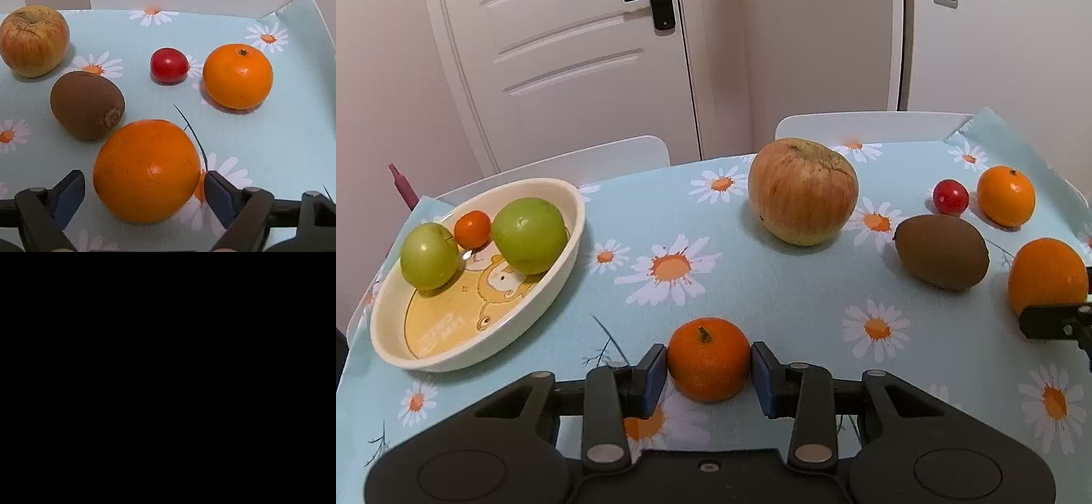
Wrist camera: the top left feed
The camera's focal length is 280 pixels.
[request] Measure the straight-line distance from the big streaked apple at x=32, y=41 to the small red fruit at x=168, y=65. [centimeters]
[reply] ~12.0 centimeters
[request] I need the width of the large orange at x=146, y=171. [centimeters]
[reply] ~5.1 centimeters
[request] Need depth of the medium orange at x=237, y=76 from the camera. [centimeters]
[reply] ~19.6 centimeters
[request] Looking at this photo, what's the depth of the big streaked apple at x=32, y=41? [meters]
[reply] ~0.223 meters
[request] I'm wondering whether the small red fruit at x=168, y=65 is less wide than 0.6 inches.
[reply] No
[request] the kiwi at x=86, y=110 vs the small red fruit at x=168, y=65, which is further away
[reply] The small red fruit
